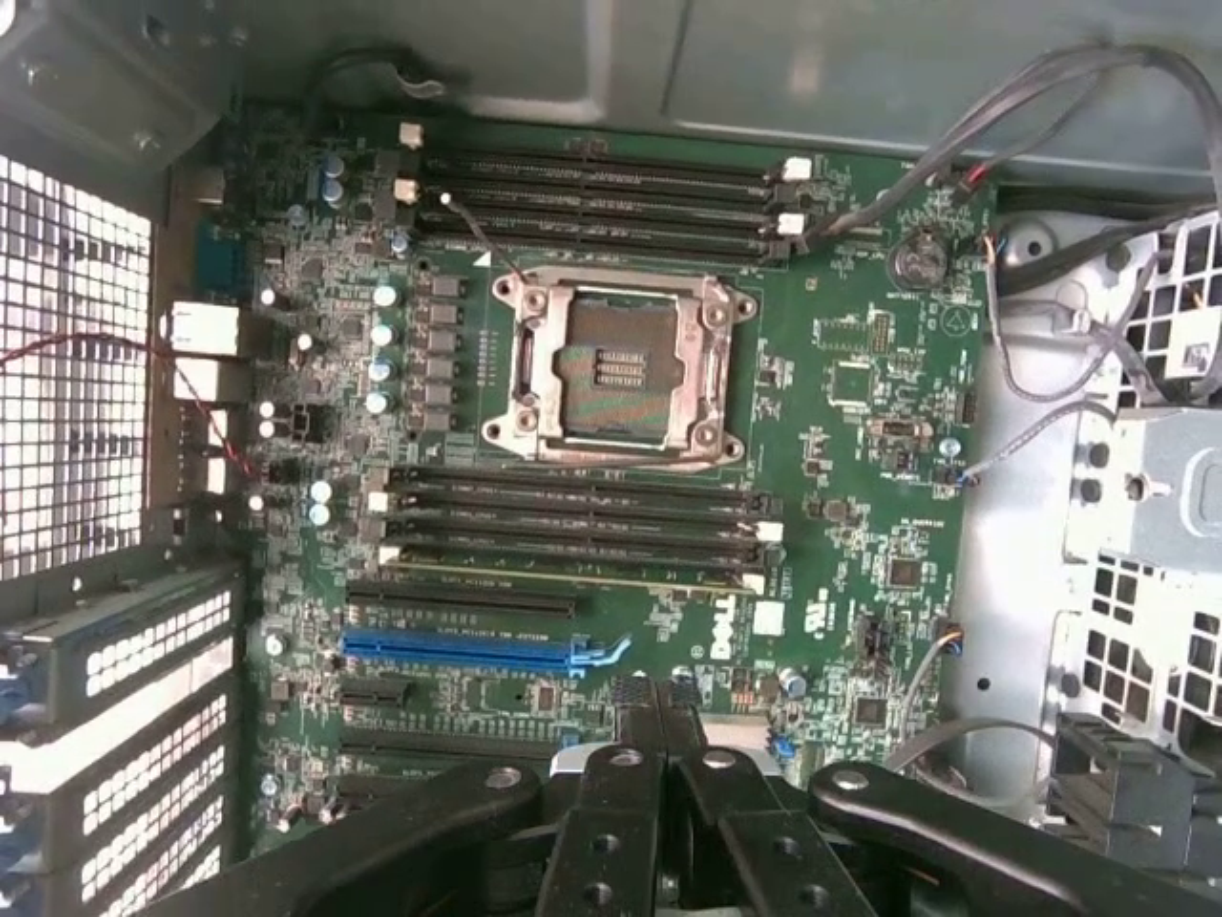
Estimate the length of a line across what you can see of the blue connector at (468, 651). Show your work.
Real size: about 11.0 cm
Opposite edges: (340, 648), (623, 655)
Size in the image = sqrt((623 - 340)^2 + (655 - 648)^2) = 283 px
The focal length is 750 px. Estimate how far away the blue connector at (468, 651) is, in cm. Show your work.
Distance from the camera = focal length * real size / size in the image = 750 * 11.0 / 283 = 29.2 cm
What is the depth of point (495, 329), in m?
0.296
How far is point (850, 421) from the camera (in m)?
0.301
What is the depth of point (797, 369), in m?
0.299
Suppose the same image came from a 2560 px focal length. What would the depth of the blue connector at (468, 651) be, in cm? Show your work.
Distance from the camera = focal length * real size / size in the image = 2560 * 11.0 / 283 = 99.5 cm
